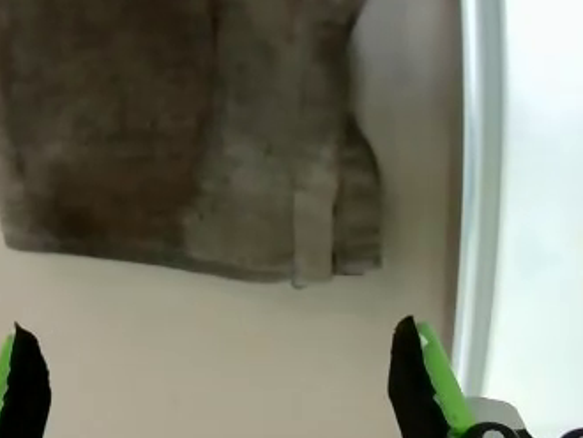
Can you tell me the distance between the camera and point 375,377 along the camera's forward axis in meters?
0.272

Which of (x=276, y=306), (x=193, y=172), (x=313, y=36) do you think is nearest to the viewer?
(x=313, y=36)

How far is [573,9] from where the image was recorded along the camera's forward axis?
204 mm

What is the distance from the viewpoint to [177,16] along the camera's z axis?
21.8 cm

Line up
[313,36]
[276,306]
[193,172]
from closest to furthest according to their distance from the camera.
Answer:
[313,36], [193,172], [276,306]

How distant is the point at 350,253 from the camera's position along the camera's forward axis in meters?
0.235

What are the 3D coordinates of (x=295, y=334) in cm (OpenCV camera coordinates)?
(0.3, 4.9, 27.1)

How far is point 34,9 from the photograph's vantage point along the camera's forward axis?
22.7cm

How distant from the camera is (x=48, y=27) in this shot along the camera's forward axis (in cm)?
22.9

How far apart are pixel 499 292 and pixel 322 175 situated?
8.6cm

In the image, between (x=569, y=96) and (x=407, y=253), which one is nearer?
(x=569, y=96)

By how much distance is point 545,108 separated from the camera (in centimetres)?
21.7

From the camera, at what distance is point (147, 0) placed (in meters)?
0.218

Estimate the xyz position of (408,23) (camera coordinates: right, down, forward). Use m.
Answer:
(0.043, -0.067, 0.218)

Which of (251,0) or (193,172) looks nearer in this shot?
(251,0)

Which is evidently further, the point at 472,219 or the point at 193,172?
the point at 193,172

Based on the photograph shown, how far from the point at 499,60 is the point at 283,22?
0.075 m

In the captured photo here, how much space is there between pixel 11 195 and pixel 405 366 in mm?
193

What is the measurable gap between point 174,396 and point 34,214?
4.26 inches

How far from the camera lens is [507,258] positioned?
0.238 meters

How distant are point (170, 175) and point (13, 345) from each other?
12.7 centimetres

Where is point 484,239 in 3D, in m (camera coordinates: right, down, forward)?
(0.068, 0.008, 0.221)

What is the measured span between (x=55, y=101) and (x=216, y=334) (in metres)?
0.120
